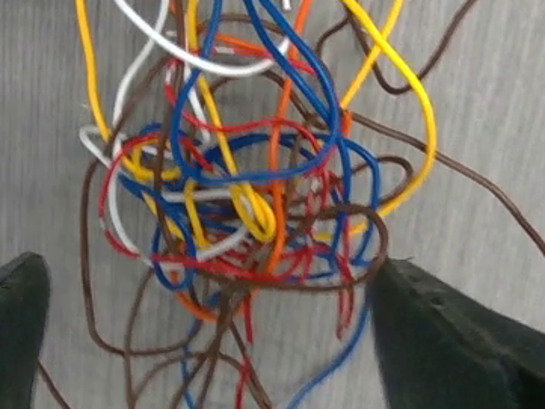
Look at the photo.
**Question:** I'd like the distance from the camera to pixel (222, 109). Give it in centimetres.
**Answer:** 19.2 centimetres

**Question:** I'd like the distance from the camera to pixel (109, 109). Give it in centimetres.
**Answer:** 18.9 centimetres

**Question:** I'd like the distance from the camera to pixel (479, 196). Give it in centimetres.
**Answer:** 20.7 centimetres

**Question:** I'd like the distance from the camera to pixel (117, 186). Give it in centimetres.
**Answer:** 19.5 centimetres

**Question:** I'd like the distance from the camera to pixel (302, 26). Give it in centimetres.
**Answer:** 18.6 centimetres

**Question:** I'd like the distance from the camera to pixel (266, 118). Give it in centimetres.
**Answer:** 19.2 centimetres

